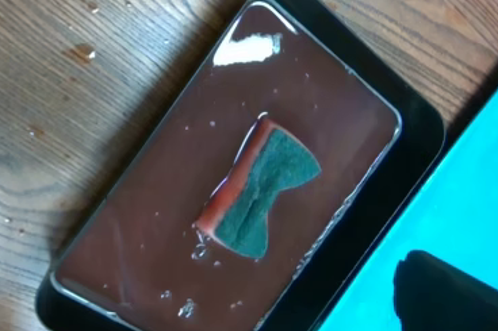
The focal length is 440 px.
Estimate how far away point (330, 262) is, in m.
0.34
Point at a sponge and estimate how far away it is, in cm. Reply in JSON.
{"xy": [278, 166], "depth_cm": 30.6}
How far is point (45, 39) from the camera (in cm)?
28.5
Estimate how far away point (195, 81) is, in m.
0.31
